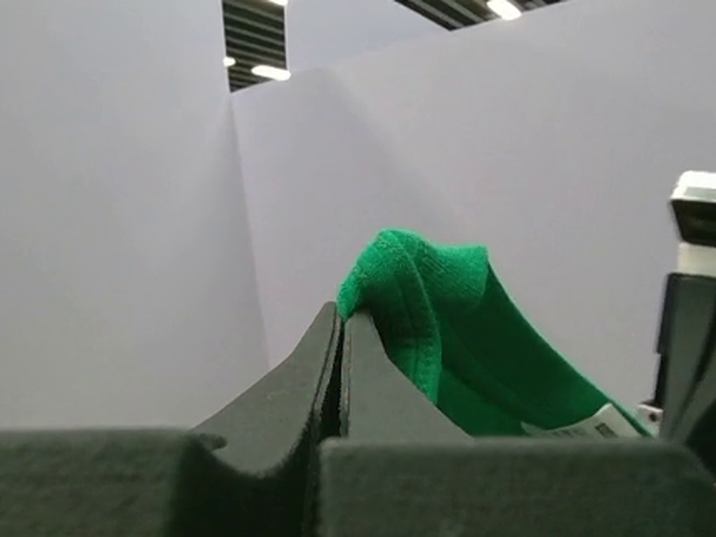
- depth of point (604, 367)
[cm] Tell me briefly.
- The camera sees point (604, 367) at a depth of 80.8 cm.
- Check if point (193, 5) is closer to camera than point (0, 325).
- No.
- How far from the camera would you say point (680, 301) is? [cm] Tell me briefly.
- Point (680, 301) sits 36.2 cm from the camera.
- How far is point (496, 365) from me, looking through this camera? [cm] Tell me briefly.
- Looking through the camera, point (496, 365) is about 17.0 cm away.
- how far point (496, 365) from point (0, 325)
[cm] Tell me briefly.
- Point (0, 325) lies at a distance from point (496, 365) of about 69.8 cm.
